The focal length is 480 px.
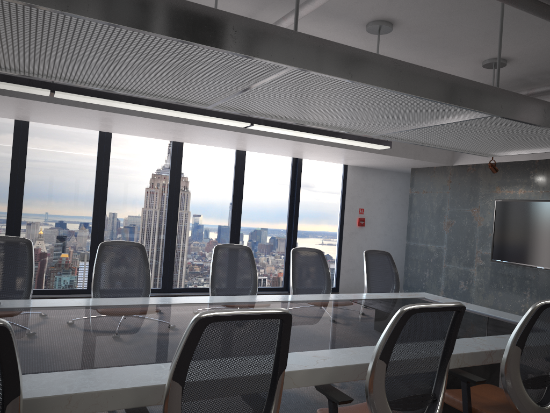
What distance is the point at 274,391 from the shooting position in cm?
190

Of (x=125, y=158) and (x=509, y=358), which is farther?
(x=125, y=158)

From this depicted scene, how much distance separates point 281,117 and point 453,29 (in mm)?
1918

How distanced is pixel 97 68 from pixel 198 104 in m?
0.92

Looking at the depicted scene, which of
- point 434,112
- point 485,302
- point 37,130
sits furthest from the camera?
point 485,302

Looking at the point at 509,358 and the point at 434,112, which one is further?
the point at 434,112

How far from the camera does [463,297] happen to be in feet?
25.6

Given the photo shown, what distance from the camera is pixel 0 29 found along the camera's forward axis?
7.71 ft

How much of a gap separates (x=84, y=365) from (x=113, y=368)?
139mm

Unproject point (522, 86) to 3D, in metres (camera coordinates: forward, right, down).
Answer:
(6.09, 3.16, -1.53)

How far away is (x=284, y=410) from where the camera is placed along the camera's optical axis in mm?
3675

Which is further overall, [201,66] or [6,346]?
[201,66]

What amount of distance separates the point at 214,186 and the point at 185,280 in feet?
5.53

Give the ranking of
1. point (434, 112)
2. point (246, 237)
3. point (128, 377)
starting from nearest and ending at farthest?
1. point (128, 377)
2. point (434, 112)
3. point (246, 237)

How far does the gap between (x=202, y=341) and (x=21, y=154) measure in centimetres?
627

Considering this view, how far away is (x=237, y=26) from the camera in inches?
94.1

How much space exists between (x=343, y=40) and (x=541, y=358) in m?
3.51

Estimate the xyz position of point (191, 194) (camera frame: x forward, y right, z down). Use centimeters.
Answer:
(807, -141, -20)

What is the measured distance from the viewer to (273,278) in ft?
29.0

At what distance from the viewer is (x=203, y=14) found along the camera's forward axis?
231cm

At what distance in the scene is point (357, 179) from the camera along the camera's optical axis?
31.4 ft

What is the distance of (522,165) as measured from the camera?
7.03 m

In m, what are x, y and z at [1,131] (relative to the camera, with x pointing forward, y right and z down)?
(6.76, -3.88, -1.06)
